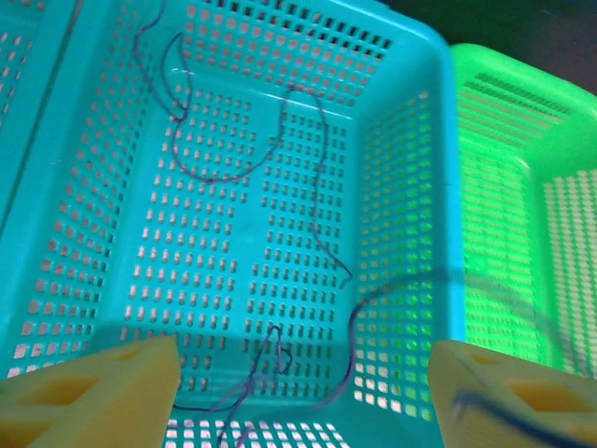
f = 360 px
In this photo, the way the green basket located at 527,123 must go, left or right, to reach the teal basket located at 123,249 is left.
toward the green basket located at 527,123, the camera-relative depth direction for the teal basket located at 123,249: farther
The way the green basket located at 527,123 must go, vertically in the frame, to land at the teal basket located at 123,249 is down.
